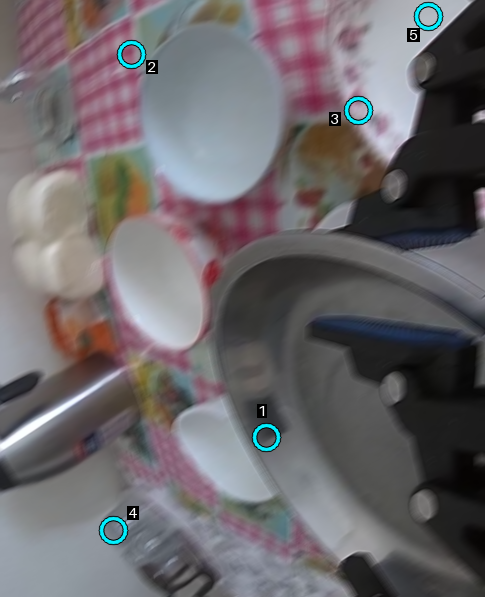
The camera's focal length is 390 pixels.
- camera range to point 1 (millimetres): 212
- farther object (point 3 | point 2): point 2
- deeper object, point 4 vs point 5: point 4
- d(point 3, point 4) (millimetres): 788
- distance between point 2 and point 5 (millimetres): 255
